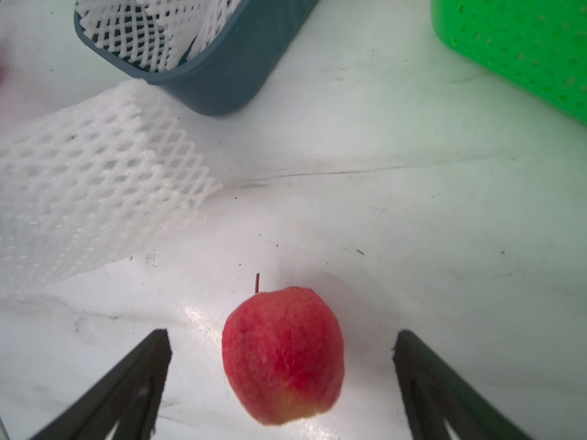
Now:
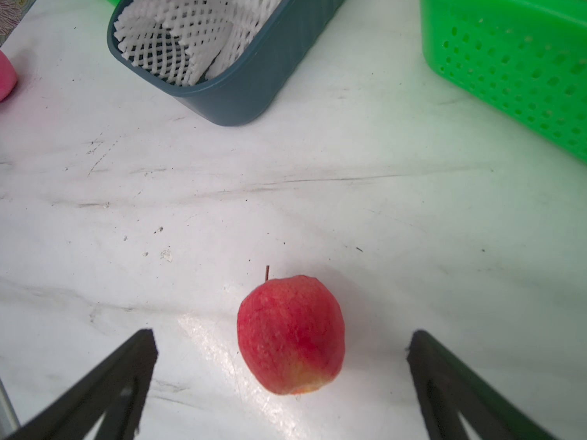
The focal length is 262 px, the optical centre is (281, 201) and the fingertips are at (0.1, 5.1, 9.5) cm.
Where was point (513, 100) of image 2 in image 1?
[543, 75]
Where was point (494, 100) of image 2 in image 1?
[518, 76]
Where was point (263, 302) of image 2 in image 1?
[249, 322]
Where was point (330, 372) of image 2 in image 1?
[327, 402]
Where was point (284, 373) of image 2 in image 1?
[273, 406]
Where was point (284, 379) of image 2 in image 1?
[273, 413]
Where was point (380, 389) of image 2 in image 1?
[386, 410]
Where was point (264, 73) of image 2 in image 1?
[250, 50]
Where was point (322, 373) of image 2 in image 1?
[318, 405]
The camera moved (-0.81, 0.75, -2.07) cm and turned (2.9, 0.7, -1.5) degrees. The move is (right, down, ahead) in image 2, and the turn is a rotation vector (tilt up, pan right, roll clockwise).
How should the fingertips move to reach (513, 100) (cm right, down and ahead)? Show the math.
Same point in image 1: (543, 75)
Lens distortion: small
Without the rotation = (543, 75) rotated by (-2.9, -0.7, 1.5) degrees = (534, 99)
Disparity in x = 534 − 513 = 21 px
Pixels from centre = 534 − 281 = 253 px
Depth = (focal length × move right − pixels from centre × move ahead) / disparity = (262 × (-0.81) − 253 × (-2.07)) / 21 = (-212.22 − (-523.71)) / 21 = 311.49 / 21 = 14.8 cm
Right of the camera ≈ 13.1 cm
Down from the camera ≈ -5.3 cm
Offset = (right, down, depth) − fingertips = (13.1, -5.3, 14.8) − (0.1, 5.1, 9.5) = (13.0, -10.4, 5.3) cm
Between the fingers? no
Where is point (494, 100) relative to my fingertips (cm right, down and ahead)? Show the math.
Same point in image 1: (518, 76)
Lens distortion: small
Without the rotation = (518, 76) rotated by (-2.9, -0.7, 1.5) degrees = (510, 99)
Disparity in x = 510 − 494 = 16 px
Pixels from centre = 510 − 281 = 229 px
Depth = (focal length × move right − pixels from centre × move ahead) / disparity = (262 × (-0.81) − 229 × (-2.07)) / 16 = (-212.22 − (-474.03)) / 16 = 261.81 / 16 = 16.4 cm
Right of the camera ≈ 13.4 cm
Down from the camera ≈ -5.9 cm
Offset = (right, down, depth) − fingertips = (13.4, -5.9, 16.4) − (0.1, 5.1, 9.5) = (13.3, -11.0, 6.9) cm
Between the fingers? no
